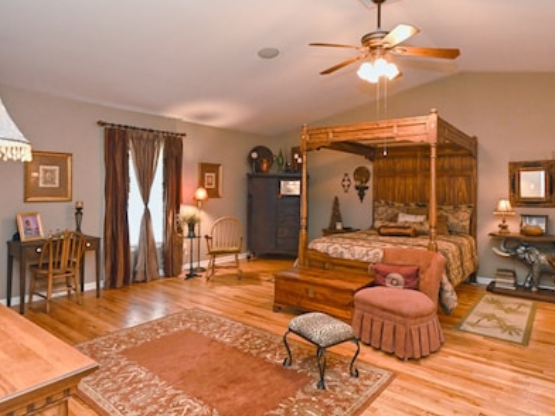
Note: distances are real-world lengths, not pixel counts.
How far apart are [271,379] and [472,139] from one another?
451 cm

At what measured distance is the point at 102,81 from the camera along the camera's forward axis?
4.51 meters

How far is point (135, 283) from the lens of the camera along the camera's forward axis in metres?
5.66

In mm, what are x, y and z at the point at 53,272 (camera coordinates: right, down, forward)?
(-2456, 692, 4398)

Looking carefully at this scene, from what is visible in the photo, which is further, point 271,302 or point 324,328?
point 271,302

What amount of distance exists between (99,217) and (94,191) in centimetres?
36

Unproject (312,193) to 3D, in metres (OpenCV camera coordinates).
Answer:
(0.72, -0.32, 7.54)

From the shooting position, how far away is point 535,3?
3.01 metres

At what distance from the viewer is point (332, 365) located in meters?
3.09

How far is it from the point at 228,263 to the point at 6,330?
221 inches

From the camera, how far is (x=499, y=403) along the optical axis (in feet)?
8.23

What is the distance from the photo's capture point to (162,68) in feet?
14.4

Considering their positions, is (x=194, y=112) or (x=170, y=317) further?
(x=194, y=112)

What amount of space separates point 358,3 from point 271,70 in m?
1.57

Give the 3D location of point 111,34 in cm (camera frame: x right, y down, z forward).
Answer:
(-155, -164, 357)

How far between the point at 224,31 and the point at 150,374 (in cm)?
316

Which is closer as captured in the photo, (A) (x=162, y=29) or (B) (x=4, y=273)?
(A) (x=162, y=29)

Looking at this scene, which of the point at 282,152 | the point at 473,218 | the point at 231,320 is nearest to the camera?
the point at 231,320

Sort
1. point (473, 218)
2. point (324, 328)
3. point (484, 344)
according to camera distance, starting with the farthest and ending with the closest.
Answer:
point (473, 218), point (484, 344), point (324, 328)

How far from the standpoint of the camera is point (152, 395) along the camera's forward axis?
107 inches

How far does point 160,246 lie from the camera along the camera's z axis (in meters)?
6.09

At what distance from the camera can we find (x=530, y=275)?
513 centimetres

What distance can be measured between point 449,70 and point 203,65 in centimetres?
357
